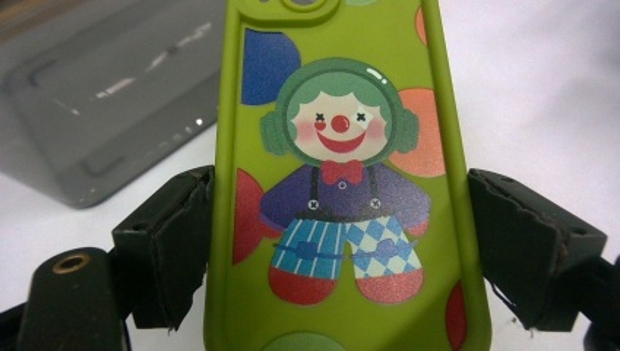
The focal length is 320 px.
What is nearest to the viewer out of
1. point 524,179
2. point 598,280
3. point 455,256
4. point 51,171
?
point 598,280

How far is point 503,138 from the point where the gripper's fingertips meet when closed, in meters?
0.129

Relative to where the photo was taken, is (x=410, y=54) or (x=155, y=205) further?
(x=410, y=54)

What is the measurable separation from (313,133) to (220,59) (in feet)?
0.575

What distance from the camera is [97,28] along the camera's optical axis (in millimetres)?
263

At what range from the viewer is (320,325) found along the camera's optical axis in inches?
3.01

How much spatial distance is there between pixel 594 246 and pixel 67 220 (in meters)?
0.227

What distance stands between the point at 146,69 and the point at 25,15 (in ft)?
0.502

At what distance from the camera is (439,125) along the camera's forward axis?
0.092 metres

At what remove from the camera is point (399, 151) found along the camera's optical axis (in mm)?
89

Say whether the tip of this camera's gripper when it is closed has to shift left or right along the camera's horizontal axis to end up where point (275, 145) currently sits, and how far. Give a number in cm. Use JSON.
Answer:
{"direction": "left", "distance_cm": 1.9}

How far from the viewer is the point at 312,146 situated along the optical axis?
0.089 meters

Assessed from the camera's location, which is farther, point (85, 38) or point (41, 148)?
point (85, 38)

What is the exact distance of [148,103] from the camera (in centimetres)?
21.8

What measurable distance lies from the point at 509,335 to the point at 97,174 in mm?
235

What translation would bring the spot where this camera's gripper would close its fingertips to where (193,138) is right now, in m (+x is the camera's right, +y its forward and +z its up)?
(-0.083, 0.087, 0.031)

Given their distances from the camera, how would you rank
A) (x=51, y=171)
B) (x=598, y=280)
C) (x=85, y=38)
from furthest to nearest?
(x=85, y=38) > (x=51, y=171) > (x=598, y=280)

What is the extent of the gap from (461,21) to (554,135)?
110mm

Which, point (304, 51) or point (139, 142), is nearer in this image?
point (304, 51)

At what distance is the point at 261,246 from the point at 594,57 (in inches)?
10.06

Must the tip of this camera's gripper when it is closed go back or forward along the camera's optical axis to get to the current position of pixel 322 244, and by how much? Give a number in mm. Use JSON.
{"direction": "back", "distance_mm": 32}

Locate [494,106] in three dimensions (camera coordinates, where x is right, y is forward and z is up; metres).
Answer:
(0.115, 0.196, 0.043)

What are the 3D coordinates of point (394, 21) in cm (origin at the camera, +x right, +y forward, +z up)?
(2.7, 10.2, 5.0)

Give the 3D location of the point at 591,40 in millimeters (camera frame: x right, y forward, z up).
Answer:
(192, 216, 93)

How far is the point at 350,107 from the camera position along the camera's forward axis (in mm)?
93

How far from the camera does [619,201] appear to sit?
16.2cm

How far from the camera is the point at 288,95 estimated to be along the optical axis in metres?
0.094
